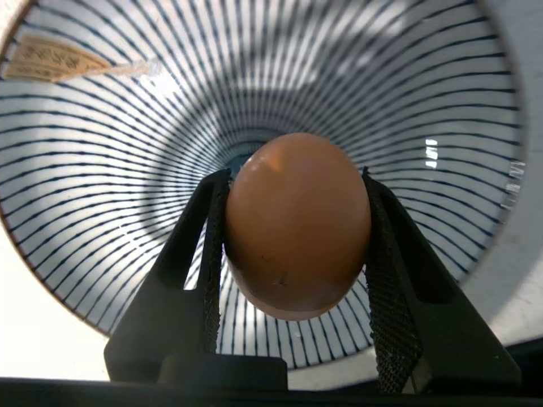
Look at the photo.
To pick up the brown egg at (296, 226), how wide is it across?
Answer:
Just about 4.2 centimetres.
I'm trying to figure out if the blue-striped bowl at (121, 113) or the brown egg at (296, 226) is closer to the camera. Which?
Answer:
The brown egg, by the look of it.
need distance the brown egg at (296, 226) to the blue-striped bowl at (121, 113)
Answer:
~7.9 centimetres
